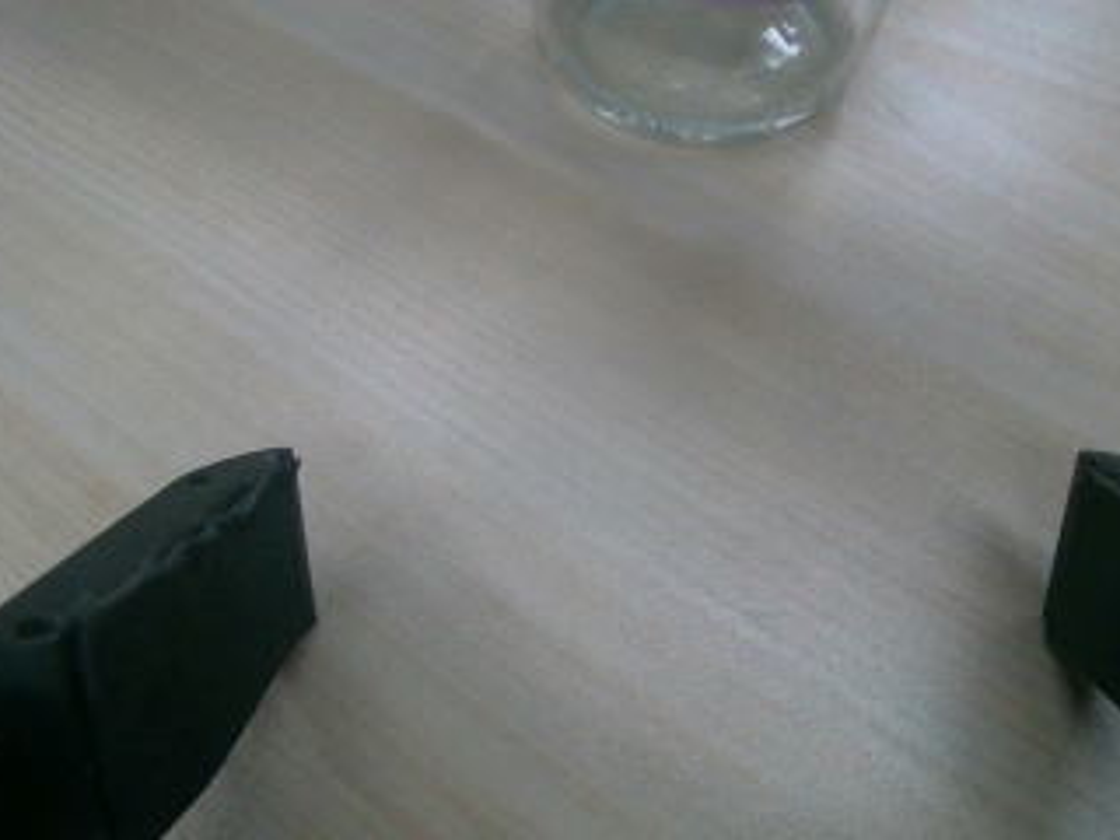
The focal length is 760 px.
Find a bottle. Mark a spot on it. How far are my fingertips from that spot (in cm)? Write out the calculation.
Where the fingertips would meet: pixel (664, 464), depth ~ 11.2 cm
Bottle: pixel (701, 71), depth ~ 14.2 cm
Forward = object depth - fingertip depth = 14.2 - 11.2 = 3.0 cm
Right of the fingertips ~ 0.9 cm
Down from the fingertips ~ -7.1 cm
Distance = sqrt(forward**2 + right**2 + down**2) = sqrt(3.0**2 + 0.9**2 + (-7.1)**2) = 7.8 cm
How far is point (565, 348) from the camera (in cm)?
11.6
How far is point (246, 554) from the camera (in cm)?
7.1
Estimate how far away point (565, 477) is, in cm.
10.7
